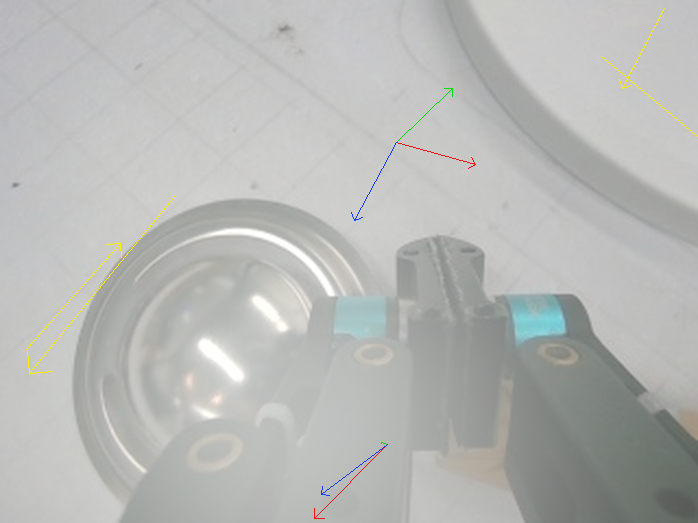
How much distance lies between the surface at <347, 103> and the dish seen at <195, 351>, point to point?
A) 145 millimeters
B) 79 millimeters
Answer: B
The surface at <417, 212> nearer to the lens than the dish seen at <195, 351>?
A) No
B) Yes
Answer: A
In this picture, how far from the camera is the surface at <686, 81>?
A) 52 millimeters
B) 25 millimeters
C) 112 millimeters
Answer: C
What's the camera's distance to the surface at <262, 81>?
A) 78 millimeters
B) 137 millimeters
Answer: B
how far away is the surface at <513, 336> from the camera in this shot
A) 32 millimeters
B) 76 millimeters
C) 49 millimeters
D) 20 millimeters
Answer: B
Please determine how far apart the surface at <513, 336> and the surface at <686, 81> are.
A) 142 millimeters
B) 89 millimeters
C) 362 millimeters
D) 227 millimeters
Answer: B
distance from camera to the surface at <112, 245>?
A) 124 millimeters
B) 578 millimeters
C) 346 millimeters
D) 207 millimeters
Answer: A
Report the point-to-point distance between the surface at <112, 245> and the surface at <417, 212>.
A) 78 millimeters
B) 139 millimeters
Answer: A
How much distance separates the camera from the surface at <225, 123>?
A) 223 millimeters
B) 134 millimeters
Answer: B
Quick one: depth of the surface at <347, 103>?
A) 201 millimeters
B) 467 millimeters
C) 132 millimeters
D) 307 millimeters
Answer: C
